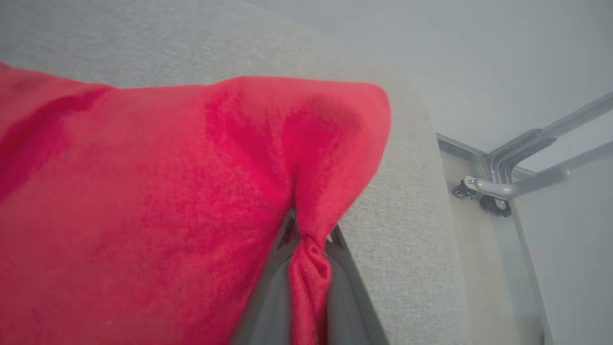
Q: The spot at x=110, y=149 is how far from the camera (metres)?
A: Roughly 0.111 m.
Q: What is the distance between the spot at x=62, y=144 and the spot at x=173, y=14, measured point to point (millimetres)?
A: Roughly 150 mm.
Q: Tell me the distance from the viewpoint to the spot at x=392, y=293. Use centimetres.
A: Roughly 16.3 cm.
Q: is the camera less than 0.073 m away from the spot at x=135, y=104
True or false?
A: False.
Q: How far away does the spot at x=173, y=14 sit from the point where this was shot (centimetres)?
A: Roughly 19.1 cm.
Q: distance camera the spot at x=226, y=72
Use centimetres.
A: Roughly 18.0 cm.
